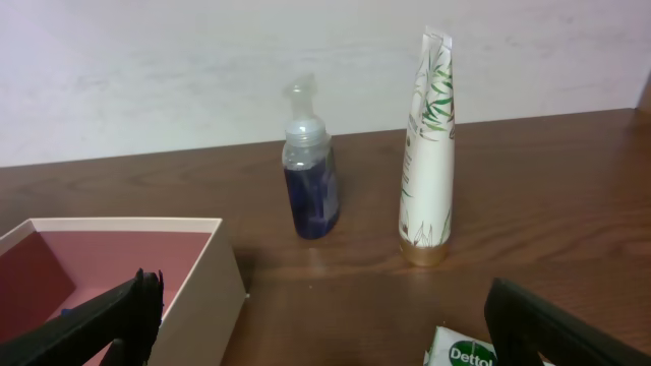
how wide the tube is?
Best guess: 0.040 m.
How far is the bottle from me, looking through this camera?
0.331 m.
Distance of the tube from the lens?
Estimated at 0.261 m.
How long would the tube be if I held it up to a ruler?
close to 0.207 m
